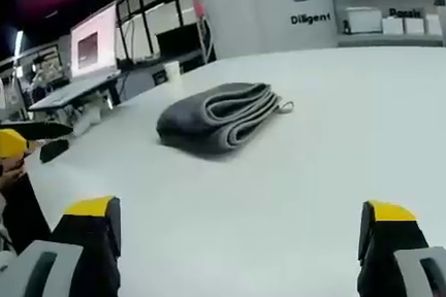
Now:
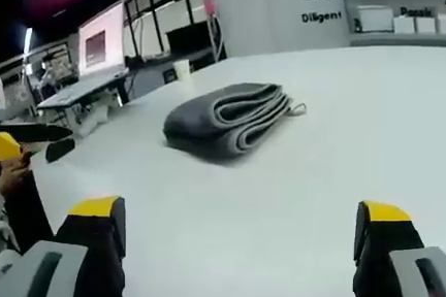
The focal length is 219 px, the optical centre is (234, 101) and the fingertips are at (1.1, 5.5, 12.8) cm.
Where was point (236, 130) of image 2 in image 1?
[227, 126]
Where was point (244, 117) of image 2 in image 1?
[234, 114]
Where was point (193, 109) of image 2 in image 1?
[185, 108]
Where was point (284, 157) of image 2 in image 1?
[273, 152]
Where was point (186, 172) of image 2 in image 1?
[179, 169]
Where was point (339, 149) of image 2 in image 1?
[326, 143]
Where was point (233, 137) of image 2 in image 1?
[224, 134]
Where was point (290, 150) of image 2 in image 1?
[279, 145]
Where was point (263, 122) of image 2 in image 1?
[253, 119]
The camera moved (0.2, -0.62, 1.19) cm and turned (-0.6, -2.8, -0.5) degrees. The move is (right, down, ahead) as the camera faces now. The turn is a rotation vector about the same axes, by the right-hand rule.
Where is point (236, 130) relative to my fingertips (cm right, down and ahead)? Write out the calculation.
Match in image 1: (227, 126)
Lens distortion: small
Without the rotation = (227, 126) rotated by (0.6, 2.8, 0.5) degrees = (237, 124)
Parallax in y = 124 − 130 = -6 px, too small to triangulate
Depth ≈ 29.5 cm
Right of the camera = (x − centre x) × depth / focal length = (236 − 234) × 29.5 / 219 = 0.3 cm
Down from the camera = (y − centre y) × depth / focal length = (130 − 101) × 29.5 / 219 = 3.9 cm
Offset = (right, down, depth) − fingertips = (0.3, 3.9, 29.5) − (1.1, 5.5, 12.8) = (-0.8, -1.6, 16.7) cm
Is that point where the fingertips would close? no
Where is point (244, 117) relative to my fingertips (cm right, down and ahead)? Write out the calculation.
Match in image 1: (234, 114)
Lens distortion: small
Without the rotation = (234, 114) rotated by (0.6, 2.8, 0.5) degrees = (245, 112)
Parallax in y = 112 − 117 = -5 px, too small to triangulate
Depth ≈ 31.5 cm
Right of the camera = (x − centre x) × depth / focal length = (244 − 234) × 31.5 / 219 = 1.4 cm
Down from the camera = (y − centre y) × depth / focal length = (117 − 101) × 31.5 / 219 = 2.3 cm
Offset = (right, down, depth) − fingertips = (1.4, 2.3, 31.5) − (1.1, 5.5, 12.8) = (0.3, -3.2, 18.7) cm
Is that point where the fingertips would close? no
